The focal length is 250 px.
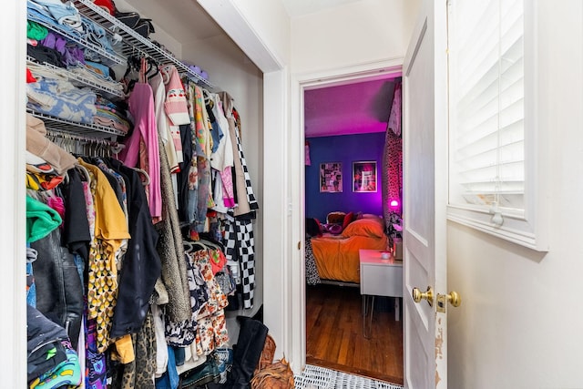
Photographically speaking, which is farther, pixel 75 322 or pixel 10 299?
pixel 75 322

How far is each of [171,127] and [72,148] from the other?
0.46 meters

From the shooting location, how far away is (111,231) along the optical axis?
87cm

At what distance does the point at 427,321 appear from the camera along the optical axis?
0.87 metres

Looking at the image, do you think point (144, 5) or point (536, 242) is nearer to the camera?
point (536, 242)

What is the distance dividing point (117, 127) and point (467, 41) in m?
1.41

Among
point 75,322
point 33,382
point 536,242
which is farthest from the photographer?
point 75,322

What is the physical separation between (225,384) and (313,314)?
1218mm

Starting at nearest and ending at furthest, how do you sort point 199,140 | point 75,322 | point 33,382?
point 33,382 < point 75,322 < point 199,140

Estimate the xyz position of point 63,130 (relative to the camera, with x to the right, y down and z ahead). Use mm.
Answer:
(-943, -264, 1031)

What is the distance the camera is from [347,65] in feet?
5.22

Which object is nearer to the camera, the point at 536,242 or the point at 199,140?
the point at 536,242

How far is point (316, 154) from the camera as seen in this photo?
5.36 m

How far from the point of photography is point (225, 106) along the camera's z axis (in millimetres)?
1601

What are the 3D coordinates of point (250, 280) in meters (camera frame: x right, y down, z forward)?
(-0.27, 0.57, 1.66)

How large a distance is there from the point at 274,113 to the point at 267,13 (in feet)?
1.74

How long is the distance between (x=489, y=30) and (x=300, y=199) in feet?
4.21

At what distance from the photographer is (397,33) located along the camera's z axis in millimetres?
1496

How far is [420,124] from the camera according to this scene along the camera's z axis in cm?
103

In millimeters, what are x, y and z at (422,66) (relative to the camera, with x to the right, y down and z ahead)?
(516, -507, 984)

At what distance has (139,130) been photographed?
1100 millimetres

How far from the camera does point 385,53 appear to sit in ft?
4.98

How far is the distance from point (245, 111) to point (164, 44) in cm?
77
